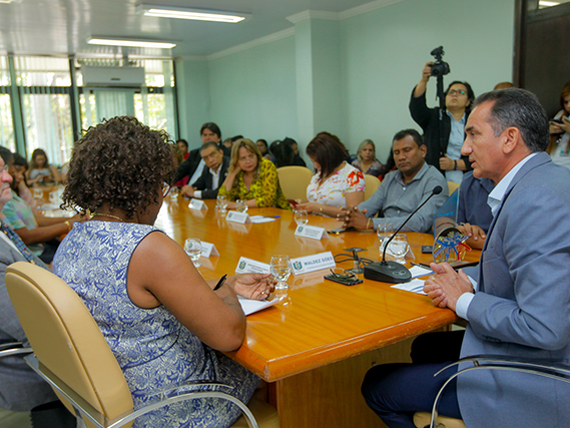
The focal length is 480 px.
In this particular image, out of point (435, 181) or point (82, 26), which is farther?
point (82, 26)

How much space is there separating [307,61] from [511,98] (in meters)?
6.13

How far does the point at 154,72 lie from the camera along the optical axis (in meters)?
10.6

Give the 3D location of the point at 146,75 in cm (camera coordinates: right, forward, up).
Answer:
(-308, 1052, 308)

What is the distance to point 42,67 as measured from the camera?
9.47 meters

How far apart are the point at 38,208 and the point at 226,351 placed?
3828 millimetres

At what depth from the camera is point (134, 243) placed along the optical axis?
1115mm

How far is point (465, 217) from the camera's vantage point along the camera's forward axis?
247 cm

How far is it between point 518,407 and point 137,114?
1046cm

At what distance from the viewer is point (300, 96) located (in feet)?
24.5

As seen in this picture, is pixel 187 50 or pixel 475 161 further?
pixel 187 50

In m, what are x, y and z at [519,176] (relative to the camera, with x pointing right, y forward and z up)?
(0.62, 1.33, 0.10)

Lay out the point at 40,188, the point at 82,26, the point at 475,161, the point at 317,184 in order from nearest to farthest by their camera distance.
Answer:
the point at 475,161, the point at 317,184, the point at 40,188, the point at 82,26

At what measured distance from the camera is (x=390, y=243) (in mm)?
1924

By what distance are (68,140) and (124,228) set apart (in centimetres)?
984

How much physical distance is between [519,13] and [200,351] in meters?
5.30

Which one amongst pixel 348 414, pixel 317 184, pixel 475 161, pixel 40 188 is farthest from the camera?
pixel 40 188

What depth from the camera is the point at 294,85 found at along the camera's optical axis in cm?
828

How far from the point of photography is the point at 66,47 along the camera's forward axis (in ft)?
28.5

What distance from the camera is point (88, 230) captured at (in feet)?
3.92

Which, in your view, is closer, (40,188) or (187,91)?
(40,188)

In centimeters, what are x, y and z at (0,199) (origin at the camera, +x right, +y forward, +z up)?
(-120, 196, 6)

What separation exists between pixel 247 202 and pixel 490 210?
2.08 m
